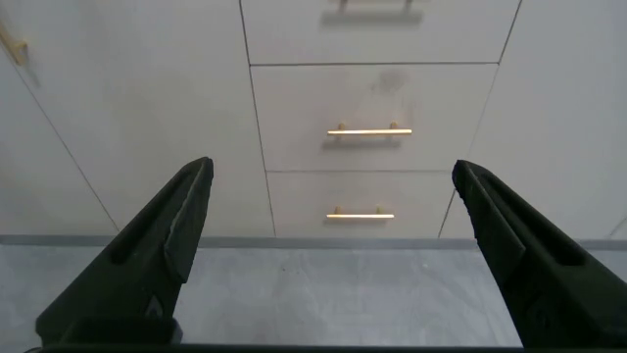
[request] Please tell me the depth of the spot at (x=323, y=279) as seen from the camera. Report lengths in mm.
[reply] Roughly 819 mm.
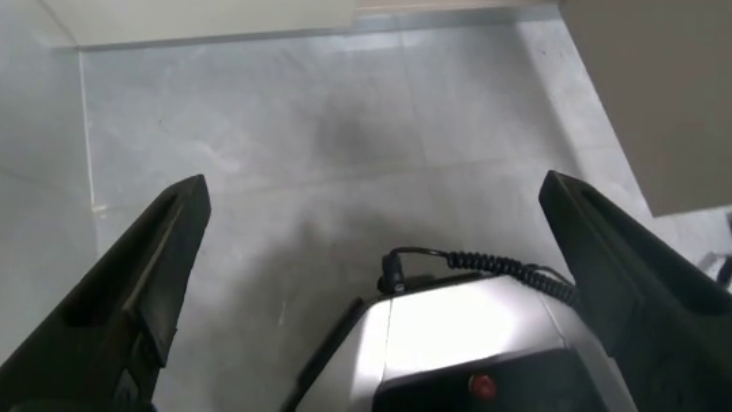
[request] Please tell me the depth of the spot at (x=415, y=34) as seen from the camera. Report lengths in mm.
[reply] Roughly 850 mm.
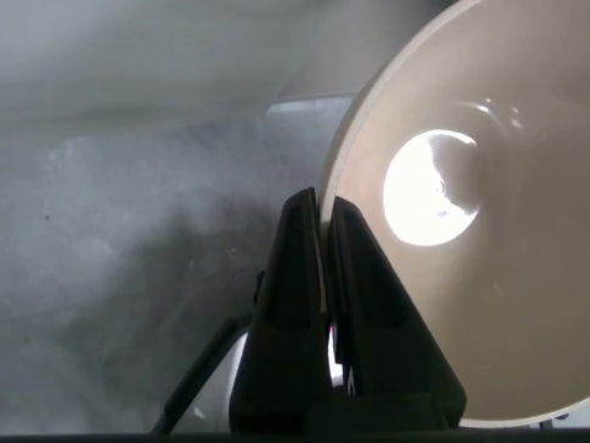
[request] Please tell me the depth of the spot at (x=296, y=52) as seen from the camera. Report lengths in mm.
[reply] Roughly 387 mm.
